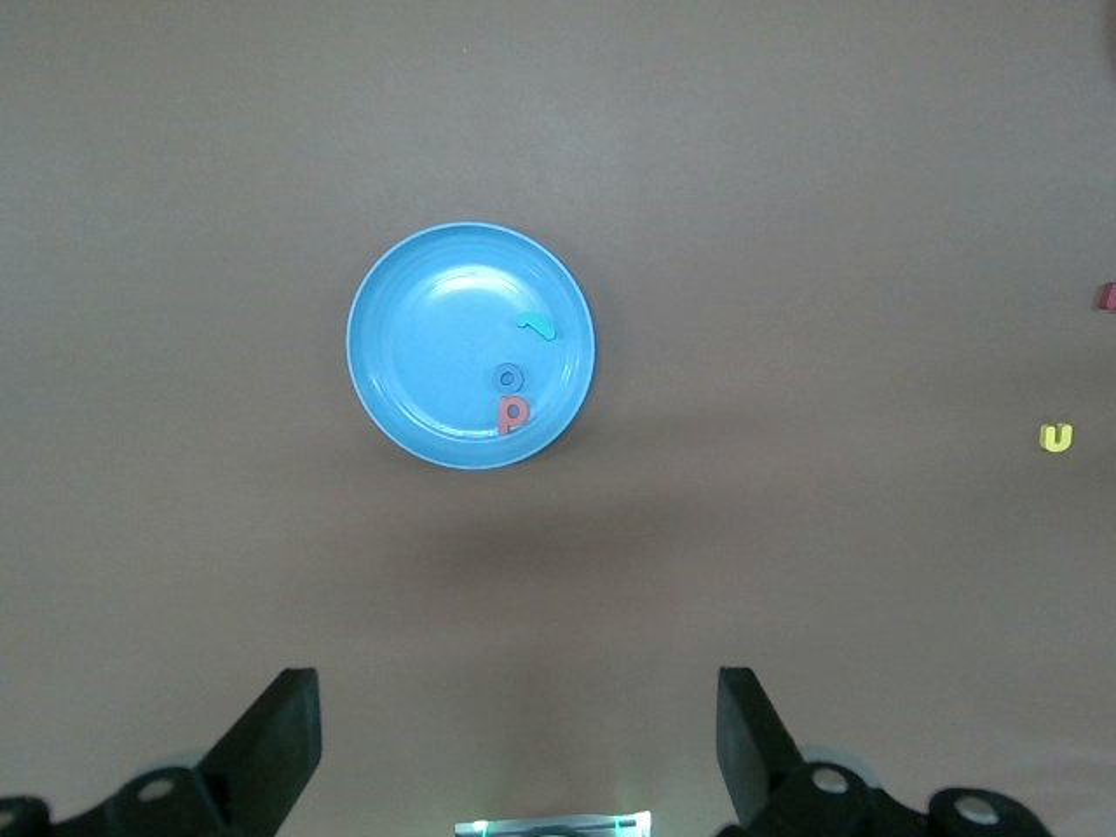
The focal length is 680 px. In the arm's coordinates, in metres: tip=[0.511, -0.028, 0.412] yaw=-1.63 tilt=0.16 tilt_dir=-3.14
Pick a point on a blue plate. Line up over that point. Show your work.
Blue plate: pixel (471, 323)
Spot straight below the gripper: (545, 378)
Error right in the image ≈ -0.059 m
Error up in the image ≈ 0.047 m
Image right, in the arm's axes = (cos(yaw), sin(yaw)) = (cos(-1.63), sin(-1.63)) = (-0.059, -0.998)
Image up, in the arm's axes = (-sin(yaw), cos(yaw)) = (0.998, -0.059)
Move = error right × image right + error up × image up = -0.059 × (-0.059, -0.998) + 0.047 × (0.998, -0.059) = (0.050, 0.056) m
Goal = tip + move = (0.511, -0.028) + (0.050, 0.056) = (0.561, 0.028) m
Distance to move = √(0.050² + 0.056²) = 0.075 m
Lined up already (within 0.02 m)? 0.075 ≥ 0.02, so no
